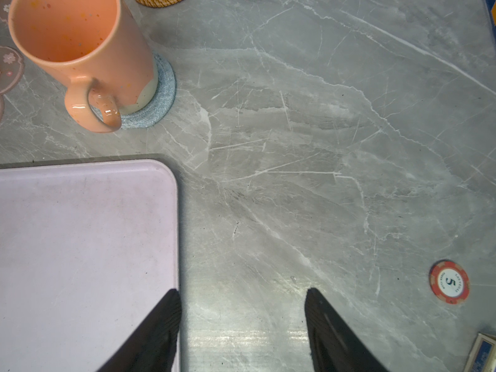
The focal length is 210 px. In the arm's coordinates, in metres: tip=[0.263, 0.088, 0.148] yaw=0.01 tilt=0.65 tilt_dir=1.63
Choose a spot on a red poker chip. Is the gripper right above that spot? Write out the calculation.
Red poker chip: pixel (449, 278)
Where the gripper would land: (245, 253)
Offset right in the image ≈ 0.216 m
Offset up in the image ≈ -0.024 m
Image right, in the arm's axes = (cos(yaw), sin(yaw)) = (cos(0.01), sin(0.01)) = (1.000, 0.010)
Image up, in the arm's axes = (-sin(yaw), cos(yaw)) = (-0.010, 1.000)
Move = offset right × image right + offset up × image up = 0.216 × (1.000, 0.010) + (-0.024) × (-0.010, 1.000) = (0.216, -0.022) m
New position = tip + move = (0.263, 0.088) + (0.216, -0.022) = (0.479, 0.066) m
Length of the move = √(0.216² + (-0.022)²) = 0.217 m
Lined up (within 0.02 m)? 0.217 ≥ 0.02, so no
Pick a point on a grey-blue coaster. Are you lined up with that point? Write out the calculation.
Grey-blue coaster: pixel (145, 118)
Where the gripper would land: (245, 253)
Offset right in the image ≈ -0.119 m
Offset up in the image ≈ 0.147 m
Image right, in the arm's axes = (cos(yaw), sin(yaw)) = (cos(0.01), sin(0.01)) = (1.000, 0.010)
Image up, in the arm's axes = (-sin(yaw), cos(yaw)) = (-0.010, 1.000)
Move = offset right × image right + offset up × image up = -0.119 × (1.000, 0.010) + 0.147 × (-0.010, 1.000) = (-0.120, 0.146) m
New position = tip + move = (0.263, 0.088) + (-0.120, 0.146) = (0.143, 0.234) m
Length of the move = √((-0.120)² + 0.146²) = 0.189 m
Lined up (within 0.02 m)? 0.189 ≥ 0.02, so no
